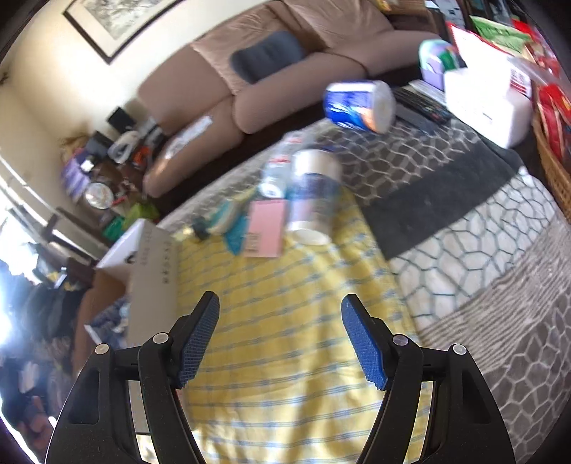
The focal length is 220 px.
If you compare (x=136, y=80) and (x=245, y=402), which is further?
(x=136, y=80)

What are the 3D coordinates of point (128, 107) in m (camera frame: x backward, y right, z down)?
(-1.177, -1.190, -1.008)

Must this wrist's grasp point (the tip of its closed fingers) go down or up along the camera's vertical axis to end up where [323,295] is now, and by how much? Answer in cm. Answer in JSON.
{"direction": "down", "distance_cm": 3.4}

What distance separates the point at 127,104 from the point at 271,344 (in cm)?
189.1

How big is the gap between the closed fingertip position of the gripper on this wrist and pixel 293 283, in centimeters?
15.6

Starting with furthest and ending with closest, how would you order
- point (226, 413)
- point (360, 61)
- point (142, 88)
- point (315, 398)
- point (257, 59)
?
point (142, 88) > point (257, 59) > point (360, 61) > point (226, 413) > point (315, 398)

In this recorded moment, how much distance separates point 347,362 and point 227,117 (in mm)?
1026

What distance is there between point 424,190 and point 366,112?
163 millimetres

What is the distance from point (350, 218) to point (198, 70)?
138.3 centimetres

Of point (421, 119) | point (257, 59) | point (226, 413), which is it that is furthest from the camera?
point (257, 59)

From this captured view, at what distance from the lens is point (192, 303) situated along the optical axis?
0.349 m

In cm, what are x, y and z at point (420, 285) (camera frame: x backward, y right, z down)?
(-20.4, 15.5, 5.3)

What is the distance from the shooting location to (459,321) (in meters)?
0.159

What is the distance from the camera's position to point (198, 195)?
0.556m

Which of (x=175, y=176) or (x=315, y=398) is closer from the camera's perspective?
(x=315, y=398)

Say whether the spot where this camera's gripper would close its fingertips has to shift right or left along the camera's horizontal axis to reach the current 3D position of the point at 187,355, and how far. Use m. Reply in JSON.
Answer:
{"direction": "left", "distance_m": 0.037}

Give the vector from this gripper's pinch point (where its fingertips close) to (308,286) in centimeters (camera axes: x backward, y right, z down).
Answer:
(-14.0, 3.4, 2.6)

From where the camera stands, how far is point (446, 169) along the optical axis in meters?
0.252

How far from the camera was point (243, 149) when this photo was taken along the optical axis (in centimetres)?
94.8

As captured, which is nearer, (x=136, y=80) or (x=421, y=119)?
(x=421, y=119)

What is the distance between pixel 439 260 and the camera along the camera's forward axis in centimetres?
20.5

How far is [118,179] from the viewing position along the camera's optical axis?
51.36 inches

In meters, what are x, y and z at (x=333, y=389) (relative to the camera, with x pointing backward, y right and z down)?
(-0.186, 0.056, 0.162)

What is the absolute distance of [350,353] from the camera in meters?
0.199

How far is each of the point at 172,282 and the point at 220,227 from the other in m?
0.147

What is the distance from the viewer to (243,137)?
0.900 m

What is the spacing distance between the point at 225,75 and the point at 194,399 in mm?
1444
